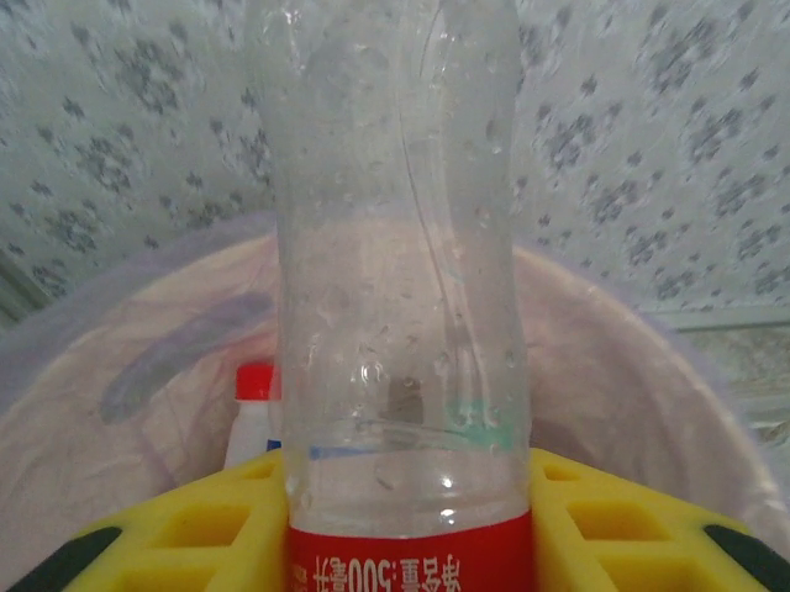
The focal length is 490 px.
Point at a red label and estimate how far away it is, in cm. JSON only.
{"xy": [489, 558], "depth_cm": 6.6}
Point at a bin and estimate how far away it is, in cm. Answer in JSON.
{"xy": [119, 407], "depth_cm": 21.0}
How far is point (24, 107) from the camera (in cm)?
31.2
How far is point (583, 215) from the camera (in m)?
0.434
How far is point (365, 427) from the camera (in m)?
0.072
